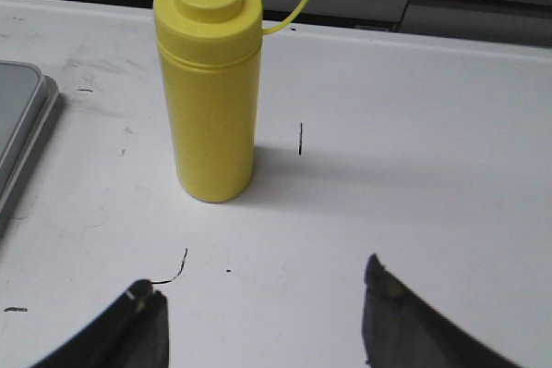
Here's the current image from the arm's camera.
Only counting the approach direction, the bottle is forward of the fingertip plane by 15.4 centimeters.
Measured sideways from the fingers, the position of the bottle is 2.8 centimeters to the left.
Looking through the wrist camera, the vertical separation between the gripper's forward line and the bottle is 7.0 centimeters up.
